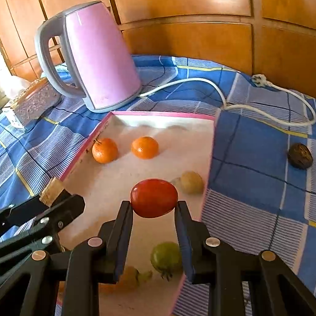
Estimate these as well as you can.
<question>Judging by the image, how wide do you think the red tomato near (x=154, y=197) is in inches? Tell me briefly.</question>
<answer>The true width of the red tomato near (x=154, y=197) is 1.2 in.</answer>
